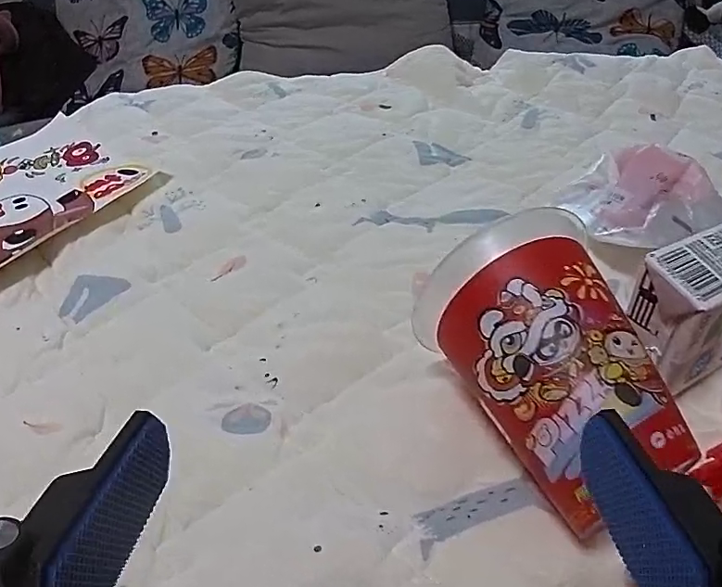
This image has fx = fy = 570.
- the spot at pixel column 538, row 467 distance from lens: 0.196m
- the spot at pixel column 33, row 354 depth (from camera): 0.297m
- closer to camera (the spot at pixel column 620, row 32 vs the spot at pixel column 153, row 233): The spot at pixel column 153, row 233
